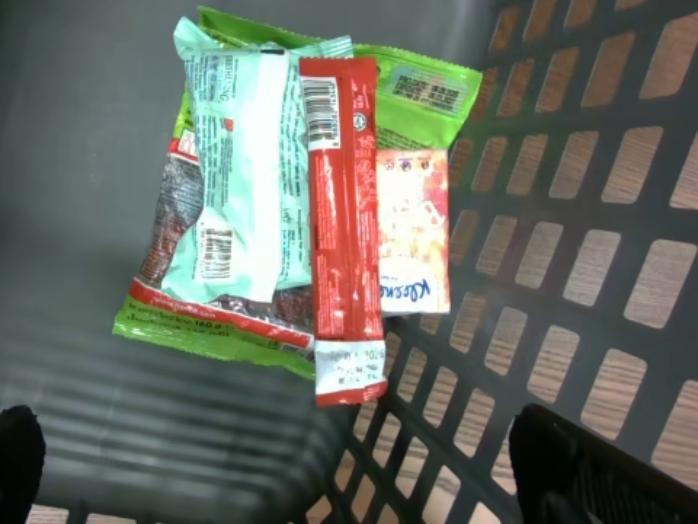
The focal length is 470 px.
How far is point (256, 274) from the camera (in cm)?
19.8
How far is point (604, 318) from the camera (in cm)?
14.5
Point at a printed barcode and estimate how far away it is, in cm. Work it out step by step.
Pixel: (322, 92)
Endpoints: (318, 77), (326, 148)
Size in pixels = √((326 − 318)² + (148 − 77)²) = 71 px
Physical size ≈ 3.1 cm
Distance from the camera = focal length × physical size ÷ size in pixels = 470 × 3.1 ÷ 71 = 20.5 cm
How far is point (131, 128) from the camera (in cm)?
22.6
